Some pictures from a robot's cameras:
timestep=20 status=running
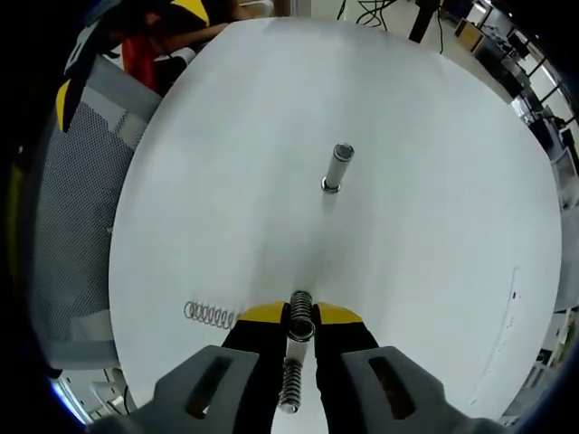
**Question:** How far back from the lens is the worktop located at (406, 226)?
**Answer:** 15.0 cm

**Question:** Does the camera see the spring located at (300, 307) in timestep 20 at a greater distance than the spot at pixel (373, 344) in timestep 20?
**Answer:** yes

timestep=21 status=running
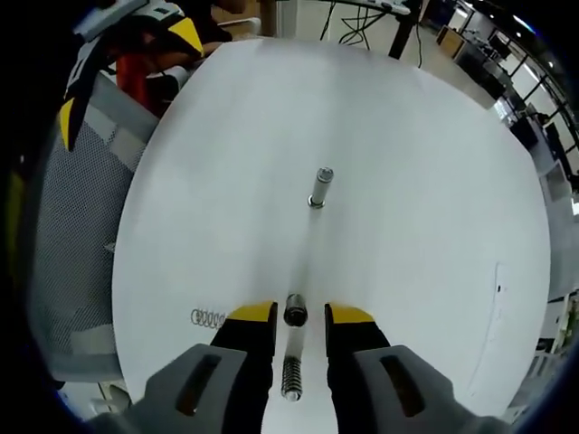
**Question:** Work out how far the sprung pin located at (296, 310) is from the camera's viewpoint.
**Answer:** 10.8 cm

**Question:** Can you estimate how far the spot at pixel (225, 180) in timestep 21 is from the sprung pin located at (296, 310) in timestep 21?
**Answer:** 14.9 cm

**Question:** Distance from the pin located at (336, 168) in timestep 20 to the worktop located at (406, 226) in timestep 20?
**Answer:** 8.8 cm

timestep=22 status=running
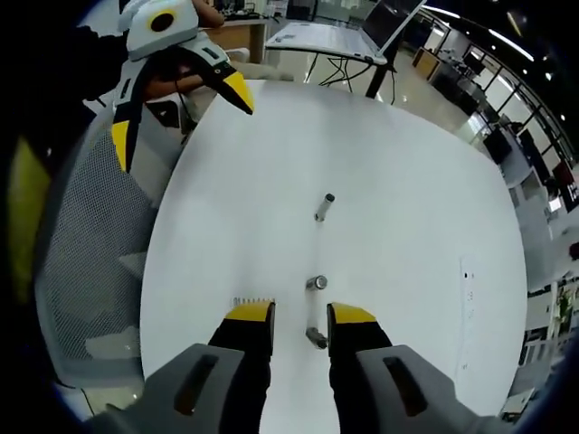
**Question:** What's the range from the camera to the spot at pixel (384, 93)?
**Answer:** 185.7 cm

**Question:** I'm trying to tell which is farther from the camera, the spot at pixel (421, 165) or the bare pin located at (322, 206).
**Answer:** the spot at pixel (421, 165)

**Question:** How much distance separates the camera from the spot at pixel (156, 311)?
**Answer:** 19.3 cm

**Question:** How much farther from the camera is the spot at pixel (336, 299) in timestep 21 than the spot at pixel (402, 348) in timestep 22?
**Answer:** 11.2 cm

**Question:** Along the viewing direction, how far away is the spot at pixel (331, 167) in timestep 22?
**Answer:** 31.6 cm

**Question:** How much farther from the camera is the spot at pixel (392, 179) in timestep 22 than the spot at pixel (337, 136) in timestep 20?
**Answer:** 16.1 cm

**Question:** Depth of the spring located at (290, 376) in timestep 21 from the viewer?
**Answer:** 11.8 cm

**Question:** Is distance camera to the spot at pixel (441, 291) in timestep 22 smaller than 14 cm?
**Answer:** no

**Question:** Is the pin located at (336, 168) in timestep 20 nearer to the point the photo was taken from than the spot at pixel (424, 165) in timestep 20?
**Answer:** yes

